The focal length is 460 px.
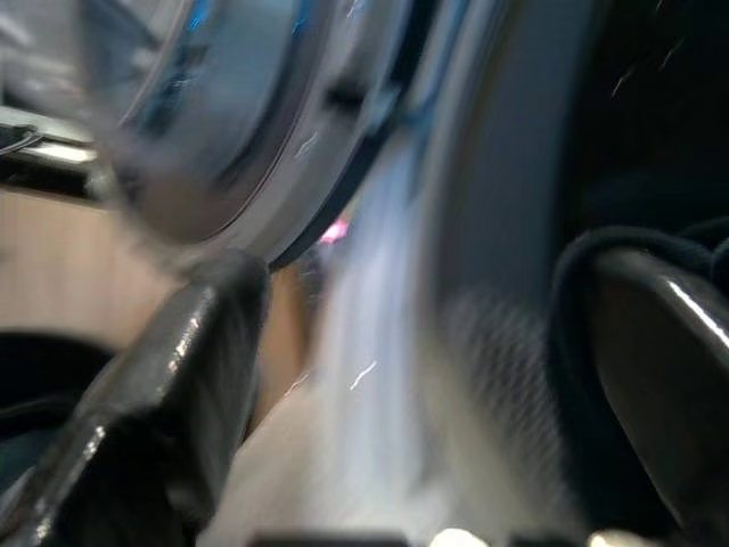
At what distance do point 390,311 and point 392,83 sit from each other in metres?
0.117

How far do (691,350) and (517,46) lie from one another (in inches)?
7.68

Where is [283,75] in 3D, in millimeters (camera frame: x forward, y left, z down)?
(254, 45, -106)

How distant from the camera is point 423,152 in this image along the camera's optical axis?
0.235 m

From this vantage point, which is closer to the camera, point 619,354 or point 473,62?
point 619,354

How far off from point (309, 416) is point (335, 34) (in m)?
0.201

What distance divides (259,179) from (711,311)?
0.249 meters

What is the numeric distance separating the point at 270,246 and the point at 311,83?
0.321ft

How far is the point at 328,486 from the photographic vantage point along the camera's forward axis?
8.67 inches

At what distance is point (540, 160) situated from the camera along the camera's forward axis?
245 millimetres

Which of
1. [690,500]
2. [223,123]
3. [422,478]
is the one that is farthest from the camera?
[223,123]

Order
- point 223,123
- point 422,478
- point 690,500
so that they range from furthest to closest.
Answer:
point 223,123
point 422,478
point 690,500

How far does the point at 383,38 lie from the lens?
224mm

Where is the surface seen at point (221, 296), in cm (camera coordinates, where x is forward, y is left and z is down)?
(7.3, 2.3, 0.5)

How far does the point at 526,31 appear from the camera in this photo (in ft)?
0.712

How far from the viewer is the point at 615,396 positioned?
83 millimetres

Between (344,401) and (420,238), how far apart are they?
93mm

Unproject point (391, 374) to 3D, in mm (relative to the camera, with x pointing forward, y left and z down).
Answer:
(233, -14, 53)

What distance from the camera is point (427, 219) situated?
22.2 centimetres

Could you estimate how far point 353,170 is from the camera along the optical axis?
0.254 metres

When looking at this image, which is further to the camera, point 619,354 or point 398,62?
point 398,62

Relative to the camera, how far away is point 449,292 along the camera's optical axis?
0.224 m
